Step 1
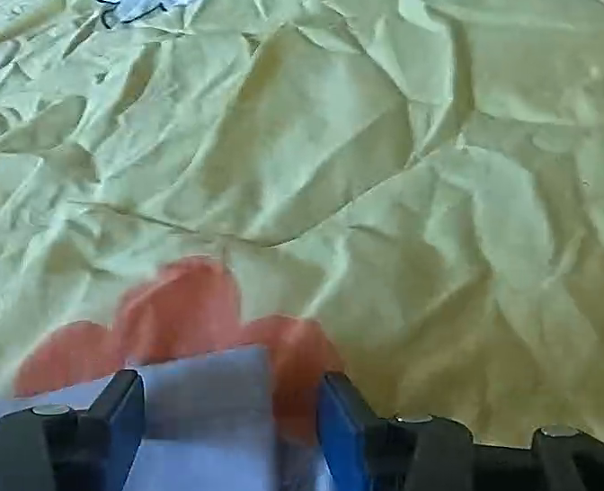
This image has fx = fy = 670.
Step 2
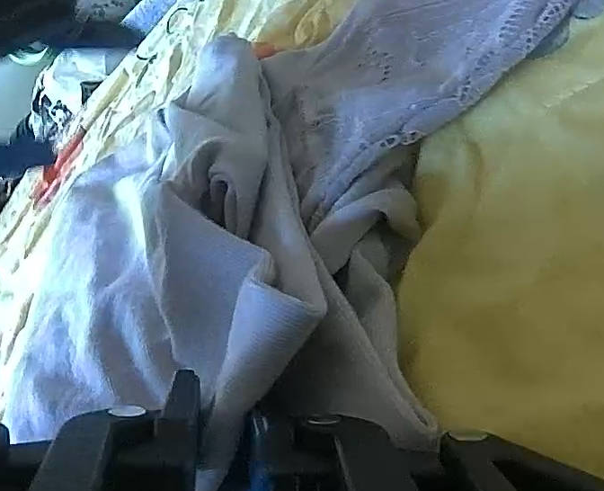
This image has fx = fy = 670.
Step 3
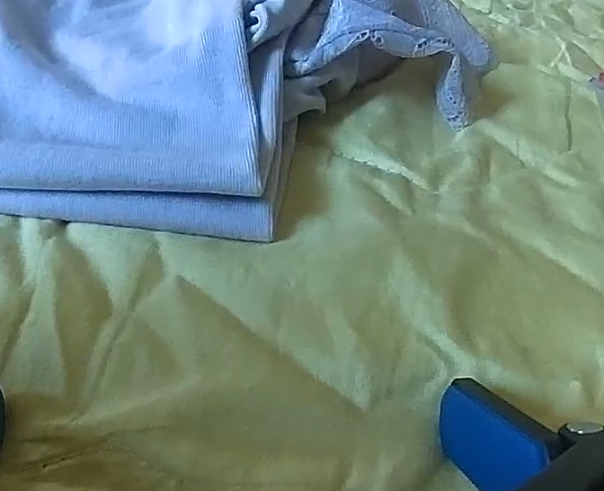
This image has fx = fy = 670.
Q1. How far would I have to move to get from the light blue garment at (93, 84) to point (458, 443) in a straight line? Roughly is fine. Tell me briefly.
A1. 17 cm

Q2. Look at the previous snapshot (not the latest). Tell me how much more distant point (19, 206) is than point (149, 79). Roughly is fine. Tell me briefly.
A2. Just about 14 cm.

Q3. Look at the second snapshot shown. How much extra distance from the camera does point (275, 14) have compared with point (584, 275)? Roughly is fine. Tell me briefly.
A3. by 24 cm

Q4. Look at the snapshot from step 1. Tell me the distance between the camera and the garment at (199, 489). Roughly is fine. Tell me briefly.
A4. About 13 cm from the camera.

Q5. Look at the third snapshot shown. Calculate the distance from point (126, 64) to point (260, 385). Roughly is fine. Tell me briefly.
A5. My estimate is 13 cm.

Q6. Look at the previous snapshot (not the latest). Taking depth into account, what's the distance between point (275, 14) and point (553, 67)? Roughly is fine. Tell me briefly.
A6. ~23 cm

